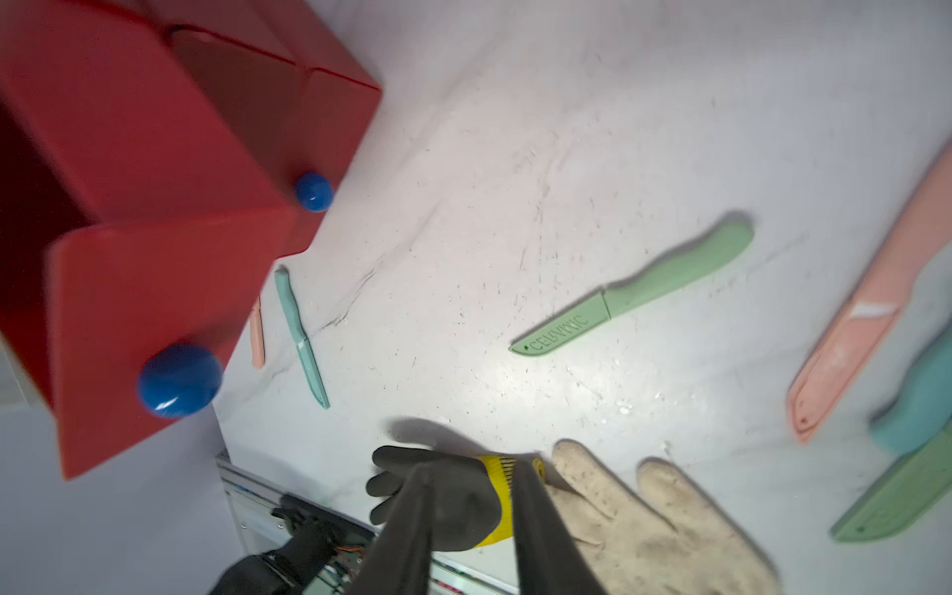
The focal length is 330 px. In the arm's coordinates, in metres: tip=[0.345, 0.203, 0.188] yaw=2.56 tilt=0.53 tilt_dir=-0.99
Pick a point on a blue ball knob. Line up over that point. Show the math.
Blue ball knob: pixel (180, 379)
Going straight down, the gripper lands at: (585, 309)
Gap right in the picture ≈ -0.136 m
Gap up in the picture ≈ 0.001 m
Picture right, in the arm's axes = (cos(yaw), sin(yaw)) = (cos(2.56), sin(2.56)) = (-0.836, 0.549)
Picture up, in the arm's axes = (-sin(yaw), cos(yaw)) = (-0.549, -0.836)
Move = gap right * picture right + gap up * picture up = -0.136 * (-0.836, 0.549) + 0.001 * (-0.549, -0.836) = (0.113, -0.076) m
New position = tip + move = (0.345, 0.203) + (0.113, -0.076) = (0.458, 0.127) m
Distance to move = sqrt(0.113^2 + (-0.076)^2) = 0.136 m
Lined up to begin with (within 0.02 m)? 0.136 >= 0.02, so no
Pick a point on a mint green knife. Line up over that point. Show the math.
Mint green knife: pixel (689, 265)
Going straight down, the gripper lands at: (585, 309)
Gap right in the picture ≈ 0.059 m
Gap up in the picture ≈ 0.035 m
Picture right, in the arm's axes = (cos(yaw), sin(yaw)) = (cos(2.56), sin(2.56)) = (-0.836, 0.549)
Picture up, in the arm's axes = (-sin(yaw), cos(yaw)) = (-0.549, -0.836)
Move = gap right * picture right + gap up * picture up = 0.059 * (-0.836, 0.549) + 0.035 * (-0.549, -0.836) = (-0.069, 0.003) m
New position = tip + move = (0.345, 0.203) + (-0.069, 0.003) = (0.276, 0.206) m
Distance to move = sqrt((-0.069)^2 + 0.003^2) = 0.069 m
Lined up to begin with (within 0.02 m)? 0.069 >= 0.02, so no
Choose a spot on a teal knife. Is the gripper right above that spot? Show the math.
Teal knife: pixel (282, 279)
Going straight down, the gripper lands at: (585, 309)
Gap right in the picture ≈ -0.349 m
Gap up in the picture ≈ -0.020 m (measured parallel to the ground, though from here the point appears above the landing spot)
Picture right, in the arm's axes = (cos(yaw), sin(yaw)) = (cos(2.56), sin(2.56)) = (-0.836, 0.549)
Picture up, in the arm's axes = (-sin(yaw), cos(yaw)) = (-0.549, -0.836)
Move = gap right * picture right + gap up * picture up = -0.349 * (-0.836, 0.549) + (-0.020) * (-0.549, -0.836) = (0.303, -0.175) m
New position = tip + move = (0.345, 0.203) + (0.303, -0.175) = (0.648, 0.028) m
Distance to move = sqrt(0.303^2 + (-0.175)^2) = 0.350 m
Lined up (within 0.02 m)? 0.350 >= 0.02, so no
